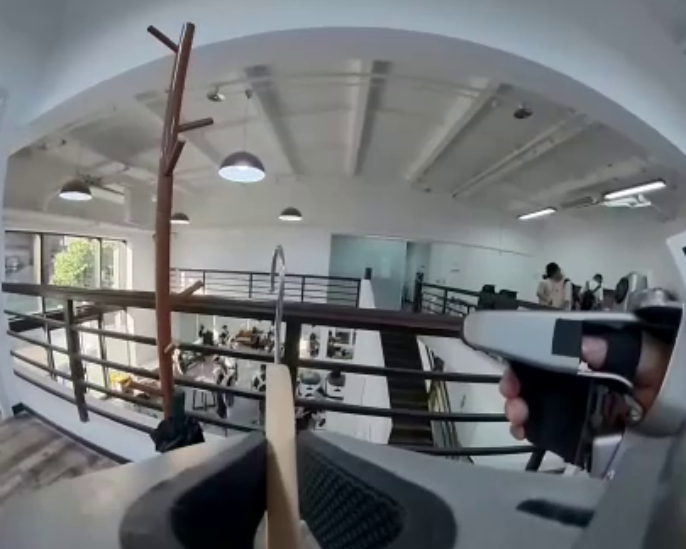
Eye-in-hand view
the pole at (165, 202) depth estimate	0.44 metres.
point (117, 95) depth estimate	0.99 metres.
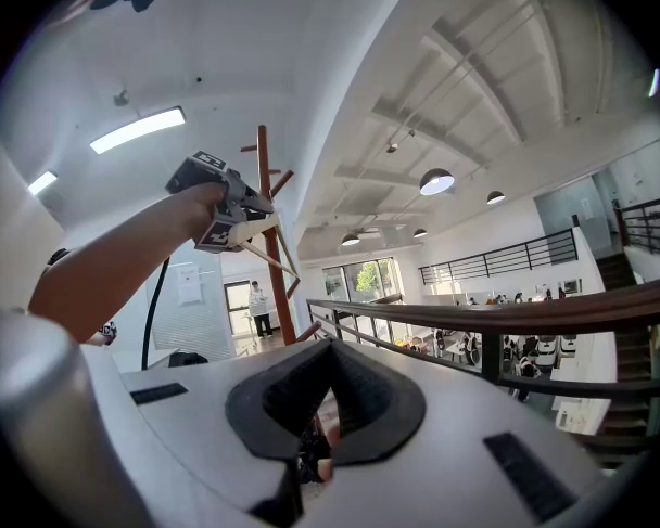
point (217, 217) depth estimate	0.18 metres.
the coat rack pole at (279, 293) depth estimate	0.38 metres.
